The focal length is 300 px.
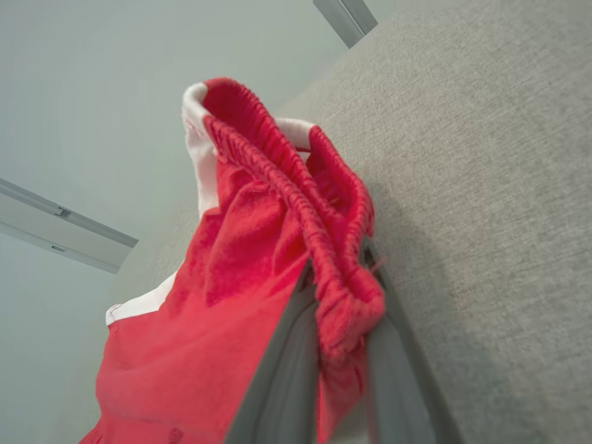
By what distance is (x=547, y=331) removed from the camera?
82 millimetres

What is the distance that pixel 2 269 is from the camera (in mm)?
904

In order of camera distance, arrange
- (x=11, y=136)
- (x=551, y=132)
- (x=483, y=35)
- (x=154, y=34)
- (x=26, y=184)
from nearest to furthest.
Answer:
(x=551, y=132) → (x=483, y=35) → (x=154, y=34) → (x=11, y=136) → (x=26, y=184)

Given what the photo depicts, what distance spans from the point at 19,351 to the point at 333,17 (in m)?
1.160

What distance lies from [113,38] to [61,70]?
0.536 feet

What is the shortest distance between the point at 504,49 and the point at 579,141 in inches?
2.89

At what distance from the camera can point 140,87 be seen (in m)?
0.723

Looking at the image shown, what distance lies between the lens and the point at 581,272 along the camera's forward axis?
0.081m

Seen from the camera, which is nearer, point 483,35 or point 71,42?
point 483,35

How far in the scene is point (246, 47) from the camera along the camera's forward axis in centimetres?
63.4

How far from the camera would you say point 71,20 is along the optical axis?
623mm

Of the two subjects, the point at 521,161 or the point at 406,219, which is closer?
the point at 521,161

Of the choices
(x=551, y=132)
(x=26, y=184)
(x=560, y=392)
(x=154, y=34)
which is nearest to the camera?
(x=560, y=392)

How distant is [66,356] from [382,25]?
115.8 centimetres

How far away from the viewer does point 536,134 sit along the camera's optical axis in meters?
0.109

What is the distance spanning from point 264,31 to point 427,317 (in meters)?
0.656

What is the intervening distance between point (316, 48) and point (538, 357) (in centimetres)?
67.1

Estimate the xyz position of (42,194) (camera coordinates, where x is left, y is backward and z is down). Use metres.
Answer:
(0.788, -1.018, -0.086)

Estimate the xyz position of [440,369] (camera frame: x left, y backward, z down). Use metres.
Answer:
(-0.050, -0.101, 0.052)

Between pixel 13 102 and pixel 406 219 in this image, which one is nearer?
pixel 406 219

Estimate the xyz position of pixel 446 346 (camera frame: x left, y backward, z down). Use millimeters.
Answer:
(-53, -102, 44)

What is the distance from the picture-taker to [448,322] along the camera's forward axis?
0.343ft

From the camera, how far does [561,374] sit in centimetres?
7.6
